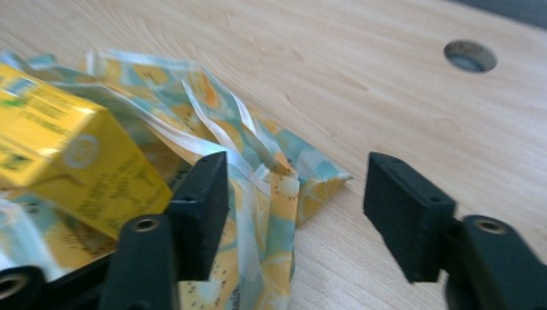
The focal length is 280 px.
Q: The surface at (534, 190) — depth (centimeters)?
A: Around 20.2cm.
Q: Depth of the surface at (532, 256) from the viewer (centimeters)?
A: Around 5.5cm.
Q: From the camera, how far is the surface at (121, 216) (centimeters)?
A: Around 14.7cm.
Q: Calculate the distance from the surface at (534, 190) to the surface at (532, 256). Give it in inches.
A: Around 8.0in.
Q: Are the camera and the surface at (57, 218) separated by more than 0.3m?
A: No.
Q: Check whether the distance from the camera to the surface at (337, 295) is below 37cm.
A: Yes.
